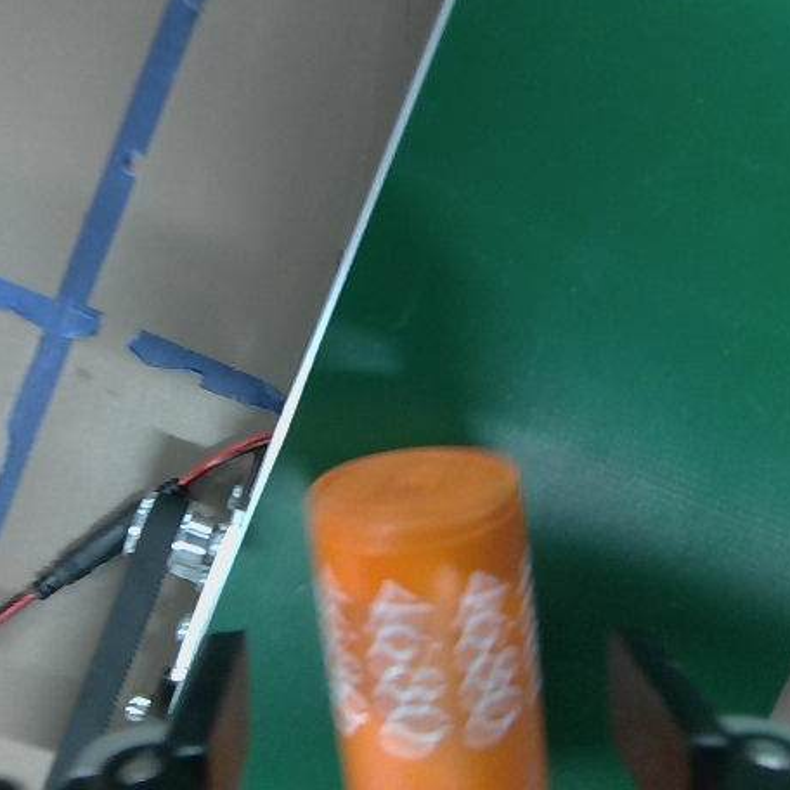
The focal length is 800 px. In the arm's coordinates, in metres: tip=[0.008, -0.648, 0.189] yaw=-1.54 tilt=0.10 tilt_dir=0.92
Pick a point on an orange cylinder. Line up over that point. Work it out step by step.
Orange cylinder: pixel (428, 617)
Going straight down, the gripper lands at: (424, 662)
Error right in the picture ≈ 0.001 m
Error up in the picture ≈ 0.010 m
Picture right, in the arm's axes = (cos(yaw), sin(yaw)) = (cos(-1.54), sin(-1.54)) = (0.031, -1.000)
Picture up, in the arm's axes = (-sin(yaw), cos(yaw)) = (1.000, 0.031)
Move = error right * picture right + error up * picture up = 0.001 * (0.031, -1.000) + 0.010 * (1.000, 0.031) = (0.010, -0.001) m
Target = tip + move = (0.008, -0.648) + (0.010, -0.001) = (0.018, -0.649) m
Distance to move = sqrt(0.010^2 + (-0.001)^2) = 0.010 m
Lined up before moving (within 0.02 m)? 0.010 < 0.02, so yes
